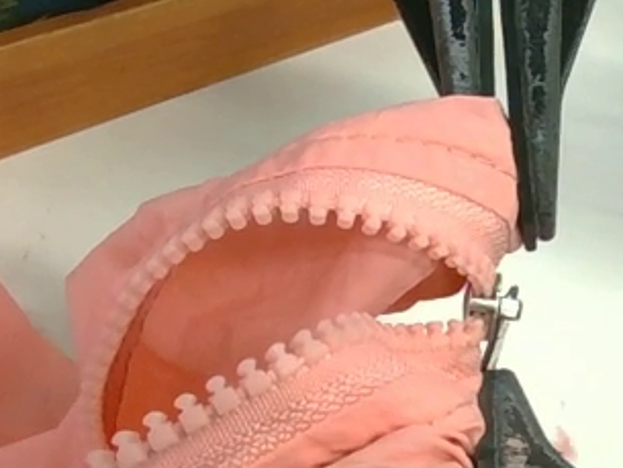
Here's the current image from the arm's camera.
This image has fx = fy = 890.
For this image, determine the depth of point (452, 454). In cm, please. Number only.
10.0
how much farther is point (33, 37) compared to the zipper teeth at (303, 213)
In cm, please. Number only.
18.3
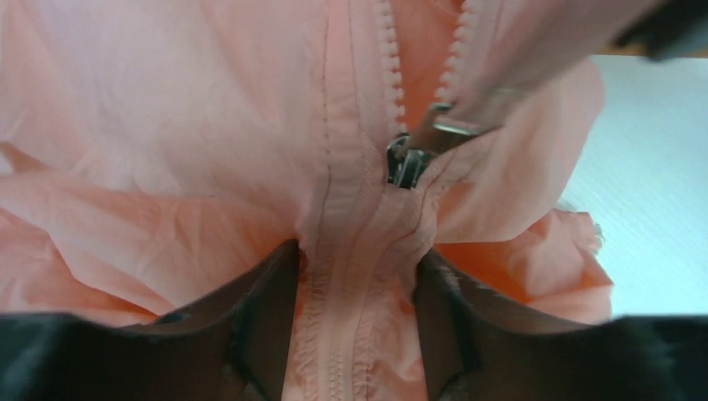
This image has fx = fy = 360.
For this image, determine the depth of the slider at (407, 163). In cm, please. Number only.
10.1
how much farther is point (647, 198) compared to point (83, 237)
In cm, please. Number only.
7.2
